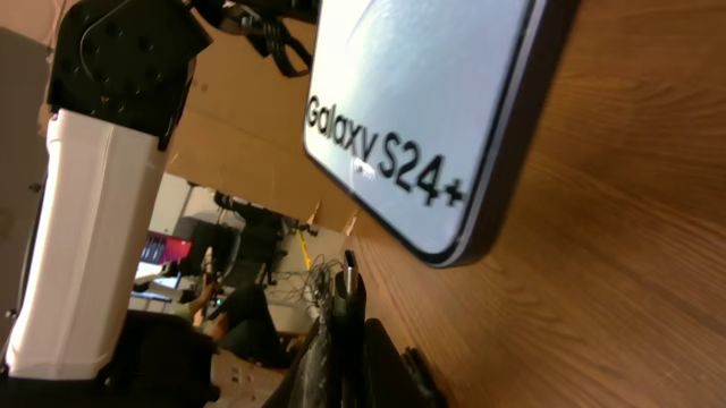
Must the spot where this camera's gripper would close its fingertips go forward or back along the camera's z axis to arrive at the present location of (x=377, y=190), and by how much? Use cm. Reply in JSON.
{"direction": "back", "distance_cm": 2.5}

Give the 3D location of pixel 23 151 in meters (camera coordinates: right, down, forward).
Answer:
(-2.812, -0.427, 3.047)

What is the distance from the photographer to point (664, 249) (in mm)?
362

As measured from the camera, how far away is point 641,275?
0.371 metres

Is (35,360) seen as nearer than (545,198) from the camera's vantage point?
Yes

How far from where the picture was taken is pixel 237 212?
3.713 metres

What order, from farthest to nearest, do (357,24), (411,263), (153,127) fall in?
(411,263) > (153,127) > (357,24)

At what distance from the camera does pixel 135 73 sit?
0.191m

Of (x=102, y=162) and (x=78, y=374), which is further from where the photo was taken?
(x=78, y=374)

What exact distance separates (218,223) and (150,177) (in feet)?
12.527

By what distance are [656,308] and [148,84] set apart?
0.459 meters

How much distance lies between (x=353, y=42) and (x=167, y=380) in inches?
12.11

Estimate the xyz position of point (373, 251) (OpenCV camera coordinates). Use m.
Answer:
(0.031, 0.109, 0.825)

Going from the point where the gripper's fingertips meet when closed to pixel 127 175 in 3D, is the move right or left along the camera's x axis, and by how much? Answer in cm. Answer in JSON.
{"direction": "left", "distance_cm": 13.9}

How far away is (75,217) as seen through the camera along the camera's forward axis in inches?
8.57

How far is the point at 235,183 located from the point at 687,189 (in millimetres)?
761

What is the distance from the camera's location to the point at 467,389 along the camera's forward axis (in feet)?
1.639

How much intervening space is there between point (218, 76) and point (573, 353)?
75.4 centimetres

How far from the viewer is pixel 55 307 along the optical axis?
0.759ft

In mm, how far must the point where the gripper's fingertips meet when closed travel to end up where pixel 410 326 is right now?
580

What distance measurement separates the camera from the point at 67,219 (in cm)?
21.7

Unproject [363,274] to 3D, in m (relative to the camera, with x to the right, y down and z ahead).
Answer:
(0.008, 0.163, 0.829)

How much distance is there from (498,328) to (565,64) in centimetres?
39.5

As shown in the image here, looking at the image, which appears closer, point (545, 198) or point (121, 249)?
point (121, 249)

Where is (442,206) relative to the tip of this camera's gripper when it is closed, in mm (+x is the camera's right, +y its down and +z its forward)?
(12, -34, -41)

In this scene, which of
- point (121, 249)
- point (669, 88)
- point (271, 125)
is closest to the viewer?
point (121, 249)

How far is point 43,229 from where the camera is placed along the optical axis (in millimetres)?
216
